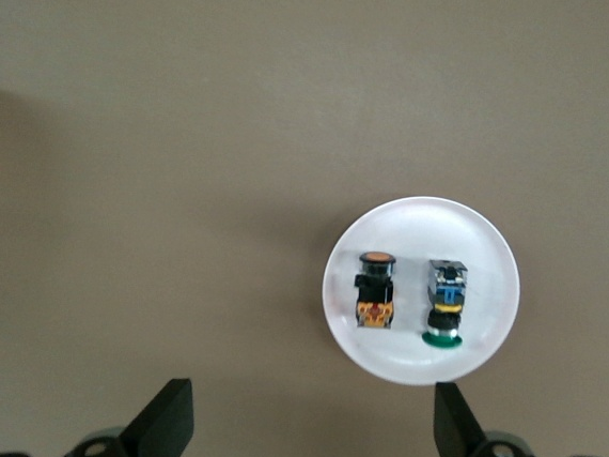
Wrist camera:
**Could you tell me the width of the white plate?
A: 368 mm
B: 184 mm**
B

